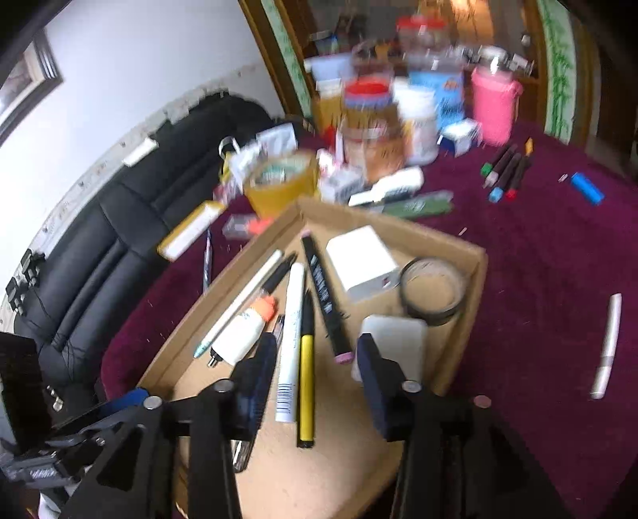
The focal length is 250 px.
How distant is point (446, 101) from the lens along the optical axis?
279mm

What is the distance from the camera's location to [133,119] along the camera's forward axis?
0.799m

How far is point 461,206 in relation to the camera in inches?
9.62

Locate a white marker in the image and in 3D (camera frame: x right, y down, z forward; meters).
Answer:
(290, 339), at (-0.019, 0.051, 0.189)

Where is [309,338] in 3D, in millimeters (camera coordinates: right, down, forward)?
(-4, 50, 190)

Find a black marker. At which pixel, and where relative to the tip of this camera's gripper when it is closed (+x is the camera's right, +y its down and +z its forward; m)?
(324, 291), offset (0.007, -0.023, 0.077)

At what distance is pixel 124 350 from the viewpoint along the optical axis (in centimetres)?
25.3

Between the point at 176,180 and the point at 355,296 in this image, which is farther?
the point at 176,180

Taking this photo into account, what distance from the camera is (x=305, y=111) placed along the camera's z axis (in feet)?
4.653

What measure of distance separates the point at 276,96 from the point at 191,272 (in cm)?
162.2

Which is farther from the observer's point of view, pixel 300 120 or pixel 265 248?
pixel 300 120

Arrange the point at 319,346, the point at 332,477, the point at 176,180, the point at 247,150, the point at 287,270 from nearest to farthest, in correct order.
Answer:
the point at 332,477 < the point at 319,346 < the point at 287,270 < the point at 247,150 < the point at 176,180

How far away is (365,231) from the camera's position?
0.714 ft

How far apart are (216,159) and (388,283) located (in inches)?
46.01

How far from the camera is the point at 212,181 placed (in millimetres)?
1041

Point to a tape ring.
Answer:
[432, 289]

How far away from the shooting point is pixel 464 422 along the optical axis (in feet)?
0.192

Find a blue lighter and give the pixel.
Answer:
(586, 187)

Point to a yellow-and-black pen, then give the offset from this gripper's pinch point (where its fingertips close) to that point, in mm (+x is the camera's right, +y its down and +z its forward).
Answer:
(306, 367), offset (-8, 33, 47)

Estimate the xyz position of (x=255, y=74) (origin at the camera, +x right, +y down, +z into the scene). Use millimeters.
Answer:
(-403, -1345, 1201)

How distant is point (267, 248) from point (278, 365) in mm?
124

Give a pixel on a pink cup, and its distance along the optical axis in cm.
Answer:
[492,104], 25.1 cm

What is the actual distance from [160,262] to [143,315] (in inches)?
29.65
